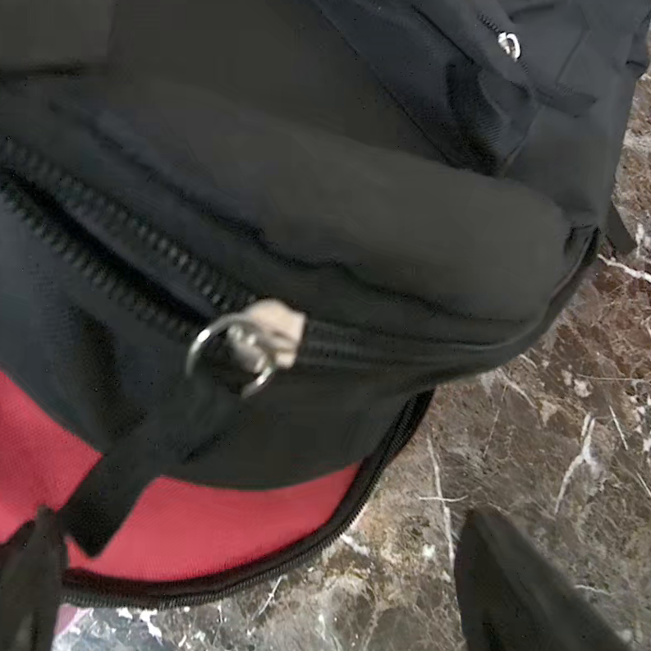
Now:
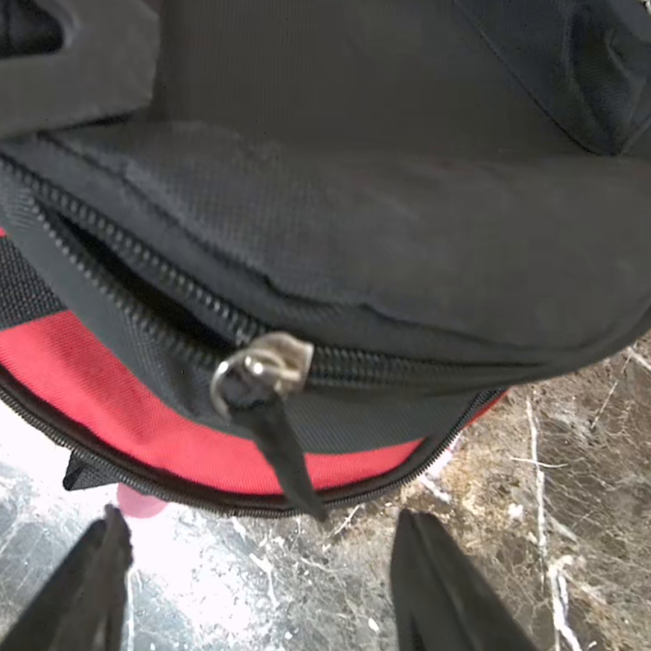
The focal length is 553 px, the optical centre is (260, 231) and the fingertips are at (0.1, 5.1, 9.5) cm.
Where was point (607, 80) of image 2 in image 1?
[480, 116]
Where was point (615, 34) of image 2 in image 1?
[486, 74]
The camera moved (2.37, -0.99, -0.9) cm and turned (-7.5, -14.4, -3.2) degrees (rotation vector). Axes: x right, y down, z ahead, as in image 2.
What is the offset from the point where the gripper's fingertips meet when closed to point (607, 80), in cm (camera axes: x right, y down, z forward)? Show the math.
Match in image 1: (480, 116)
Lens distortion: small
Corrected for the turn = (480, 116) rotated by (7.5, 14.4, 3.2) degrees = (687, 33)
Disparity in x = 687 - 607 = 80 px
Pixels from centre = 687 - 260 = 427 px
Depth = (focal length × move right - pixels from centre × move ahead) / disparity = (553 × 2.37 - 427 × (-0.9)) / 80 = (1310.61 - (-384.3)) / 80 = 1694.91 / 80 = 21.2 cm
Right of the camera ≈ 13.3 cm
Down from the camera ≈ -5.4 cm
From the fingertips = (right, down, depth) - fingertips = (13.3, -5.4, 21.2) - (0.1, 5.1, 9.5) = (13.2, -10.5, 11.7) cm
Would the fingertips close on that exact spot? no
